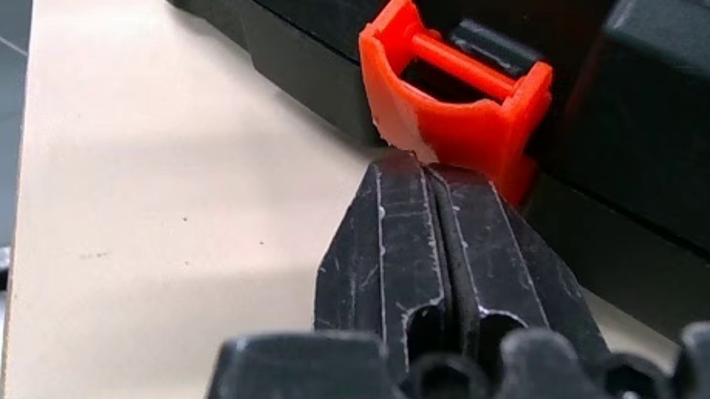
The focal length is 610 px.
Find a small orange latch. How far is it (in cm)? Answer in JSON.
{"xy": [483, 133], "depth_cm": 8.9}
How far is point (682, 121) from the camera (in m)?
0.081
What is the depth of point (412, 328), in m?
0.061
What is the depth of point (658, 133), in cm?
8.5
